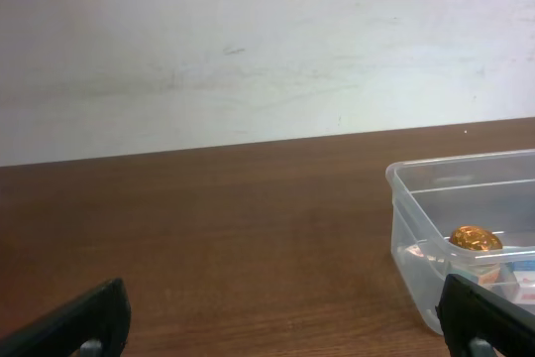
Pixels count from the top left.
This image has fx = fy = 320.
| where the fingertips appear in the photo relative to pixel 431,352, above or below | above |
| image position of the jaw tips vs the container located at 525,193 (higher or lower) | lower |
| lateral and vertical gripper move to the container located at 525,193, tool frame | 24.8 cm right / 8.7 cm down |
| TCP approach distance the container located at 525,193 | 22.1 cm |
